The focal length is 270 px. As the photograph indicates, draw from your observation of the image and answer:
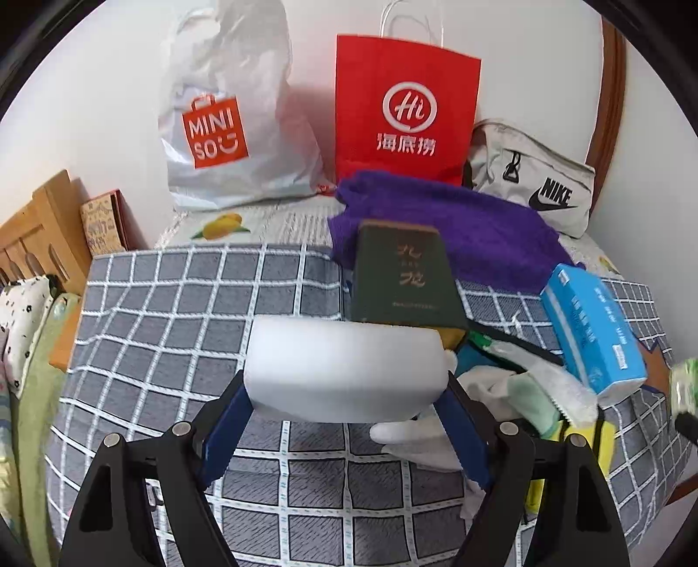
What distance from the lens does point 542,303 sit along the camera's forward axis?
0.265m

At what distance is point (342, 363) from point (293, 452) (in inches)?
4.10

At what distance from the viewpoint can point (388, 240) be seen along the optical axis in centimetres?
21.7

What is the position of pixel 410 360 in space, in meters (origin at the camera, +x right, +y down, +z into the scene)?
(0.024, 0.021, 0.095)

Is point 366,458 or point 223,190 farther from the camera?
point 223,190

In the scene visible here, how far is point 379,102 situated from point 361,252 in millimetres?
289

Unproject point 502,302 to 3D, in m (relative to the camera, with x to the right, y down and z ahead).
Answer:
(0.175, -0.001, 0.261)

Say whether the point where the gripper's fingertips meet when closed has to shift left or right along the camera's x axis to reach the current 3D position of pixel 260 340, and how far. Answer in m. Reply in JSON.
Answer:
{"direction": "left", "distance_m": 0.029}

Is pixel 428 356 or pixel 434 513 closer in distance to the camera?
pixel 428 356

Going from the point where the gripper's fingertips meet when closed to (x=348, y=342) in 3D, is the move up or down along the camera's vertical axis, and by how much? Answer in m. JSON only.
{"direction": "up", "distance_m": 0.021}

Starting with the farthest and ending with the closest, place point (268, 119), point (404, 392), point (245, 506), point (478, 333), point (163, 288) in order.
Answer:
1. point (268, 119)
2. point (163, 288)
3. point (478, 333)
4. point (245, 506)
5. point (404, 392)

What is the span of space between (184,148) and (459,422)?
41.9 centimetres

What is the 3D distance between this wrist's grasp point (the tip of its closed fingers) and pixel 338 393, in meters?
0.041

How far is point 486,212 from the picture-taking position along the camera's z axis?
395 mm

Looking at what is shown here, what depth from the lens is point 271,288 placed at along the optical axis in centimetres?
25.0

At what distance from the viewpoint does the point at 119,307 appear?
22.4 centimetres

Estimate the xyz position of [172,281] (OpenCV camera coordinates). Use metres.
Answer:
(-0.186, -0.023, 0.247)

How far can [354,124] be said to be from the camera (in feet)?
1.153

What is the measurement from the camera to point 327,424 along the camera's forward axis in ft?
0.545

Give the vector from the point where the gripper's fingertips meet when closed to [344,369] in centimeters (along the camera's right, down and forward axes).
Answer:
(0.0, -1.2, -4.2)

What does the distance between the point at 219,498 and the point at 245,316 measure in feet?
0.511

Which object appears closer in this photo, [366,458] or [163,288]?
[366,458]

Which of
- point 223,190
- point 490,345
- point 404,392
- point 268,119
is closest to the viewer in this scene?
point 404,392

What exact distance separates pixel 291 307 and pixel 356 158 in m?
0.298

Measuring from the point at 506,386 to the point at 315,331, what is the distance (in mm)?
138

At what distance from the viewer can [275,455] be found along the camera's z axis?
15.0 centimetres

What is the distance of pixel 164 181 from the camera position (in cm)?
47.4
